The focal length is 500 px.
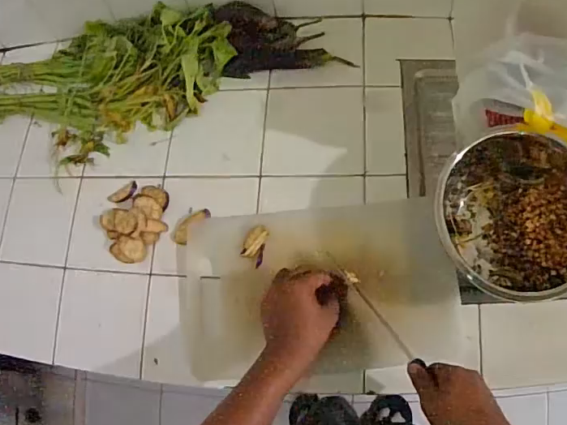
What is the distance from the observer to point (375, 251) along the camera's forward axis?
2.150 ft

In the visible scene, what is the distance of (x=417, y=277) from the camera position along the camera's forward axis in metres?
0.634

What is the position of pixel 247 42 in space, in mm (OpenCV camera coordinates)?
(-63, -279, 792)

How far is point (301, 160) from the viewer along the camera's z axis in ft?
2.420

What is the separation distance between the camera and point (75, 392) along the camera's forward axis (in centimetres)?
144.2

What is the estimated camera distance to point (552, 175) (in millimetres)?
639

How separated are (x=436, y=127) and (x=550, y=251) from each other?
0.821 ft

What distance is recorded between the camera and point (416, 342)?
600 mm

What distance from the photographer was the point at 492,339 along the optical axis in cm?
136.3

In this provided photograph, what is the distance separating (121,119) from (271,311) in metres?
0.422

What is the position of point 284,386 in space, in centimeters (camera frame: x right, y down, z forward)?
(-0.2, 18.8, 52.0)

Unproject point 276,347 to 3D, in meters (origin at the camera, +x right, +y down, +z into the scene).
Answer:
(-0.009, 0.151, 0.550)

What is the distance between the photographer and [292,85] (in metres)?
0.780

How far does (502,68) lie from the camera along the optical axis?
1.826ft
